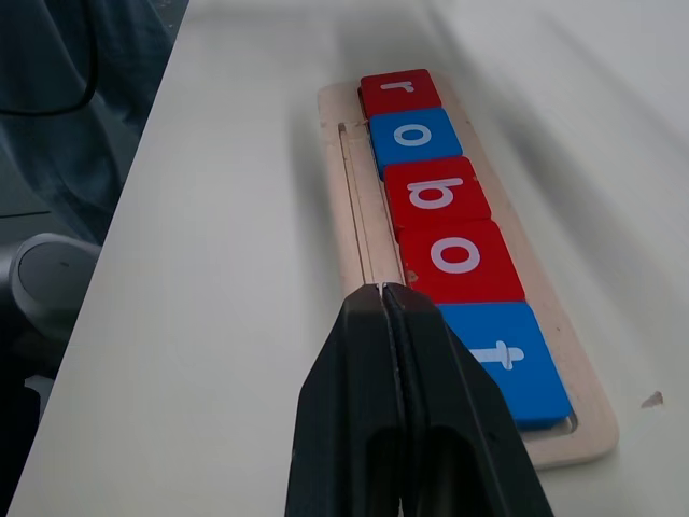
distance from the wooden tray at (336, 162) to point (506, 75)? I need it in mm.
~116 mm
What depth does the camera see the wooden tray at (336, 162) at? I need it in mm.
~158 mm
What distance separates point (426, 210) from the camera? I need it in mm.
~132 mm
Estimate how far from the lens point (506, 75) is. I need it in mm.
~213 mm
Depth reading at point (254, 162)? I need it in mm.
~182 mm
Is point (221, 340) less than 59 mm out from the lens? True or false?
False
